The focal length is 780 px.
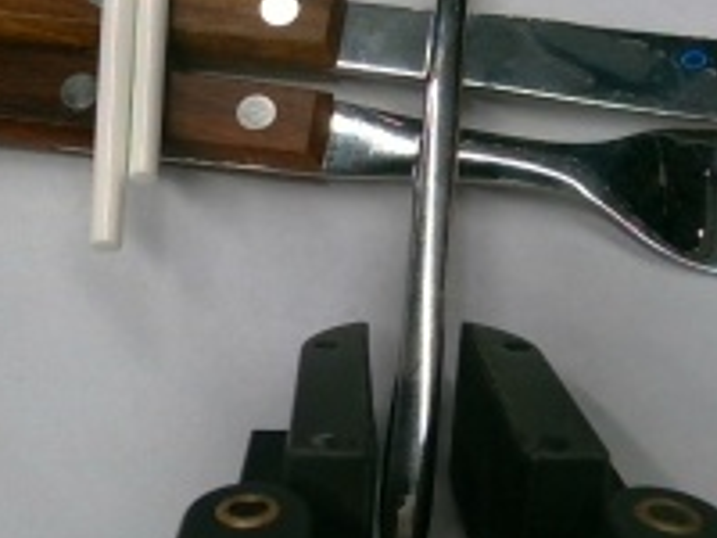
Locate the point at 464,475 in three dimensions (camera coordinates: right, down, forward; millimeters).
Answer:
(12, 23, 86)

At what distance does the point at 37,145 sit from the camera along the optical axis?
4.62 inches

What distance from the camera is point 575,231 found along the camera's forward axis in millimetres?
119

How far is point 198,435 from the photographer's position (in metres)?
0.11

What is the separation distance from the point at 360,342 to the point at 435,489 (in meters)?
0.02

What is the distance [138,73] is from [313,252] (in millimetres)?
35

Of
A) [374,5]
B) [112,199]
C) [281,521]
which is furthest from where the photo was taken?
[374,5]

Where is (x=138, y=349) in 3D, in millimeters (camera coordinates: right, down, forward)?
(-32, 12, 110)

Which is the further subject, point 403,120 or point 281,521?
point 403,120

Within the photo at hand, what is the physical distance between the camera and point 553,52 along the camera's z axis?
126mm

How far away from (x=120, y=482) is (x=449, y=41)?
8.1 cm

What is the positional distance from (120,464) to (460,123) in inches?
2.85

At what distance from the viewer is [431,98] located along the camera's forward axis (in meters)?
0.12

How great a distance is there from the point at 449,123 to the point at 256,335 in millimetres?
42

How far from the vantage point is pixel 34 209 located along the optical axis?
0.12 meters

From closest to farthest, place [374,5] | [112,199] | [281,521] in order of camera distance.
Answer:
1. [281,521]
2. [112,199]
3. [374,5]

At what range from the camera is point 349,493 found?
2.72 inches

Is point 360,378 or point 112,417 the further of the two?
point 112,417

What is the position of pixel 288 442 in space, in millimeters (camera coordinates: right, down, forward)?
(-6, 16, 70)

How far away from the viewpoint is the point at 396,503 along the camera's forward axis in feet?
0.27

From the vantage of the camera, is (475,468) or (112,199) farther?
(112,199)

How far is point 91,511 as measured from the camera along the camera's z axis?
0.10 meters

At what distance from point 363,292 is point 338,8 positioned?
0.04 m
